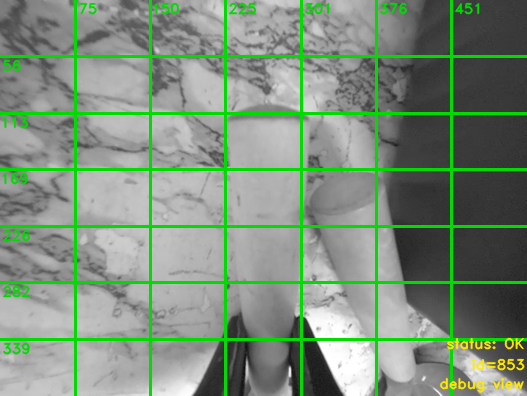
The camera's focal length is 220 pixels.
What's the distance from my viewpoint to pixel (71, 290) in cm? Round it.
8 cm
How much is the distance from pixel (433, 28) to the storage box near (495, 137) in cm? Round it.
6 cm
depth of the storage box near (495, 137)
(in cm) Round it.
7 cm
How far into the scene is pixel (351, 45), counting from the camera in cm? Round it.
10 cm
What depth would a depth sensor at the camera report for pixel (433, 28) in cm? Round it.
10 cm
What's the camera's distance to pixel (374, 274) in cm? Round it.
8 cm
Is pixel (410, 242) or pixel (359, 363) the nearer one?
pixel (410, 242)
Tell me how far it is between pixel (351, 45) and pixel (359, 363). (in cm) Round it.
15 cm
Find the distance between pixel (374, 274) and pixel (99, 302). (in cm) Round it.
10 cm
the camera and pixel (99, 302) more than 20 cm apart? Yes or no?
no
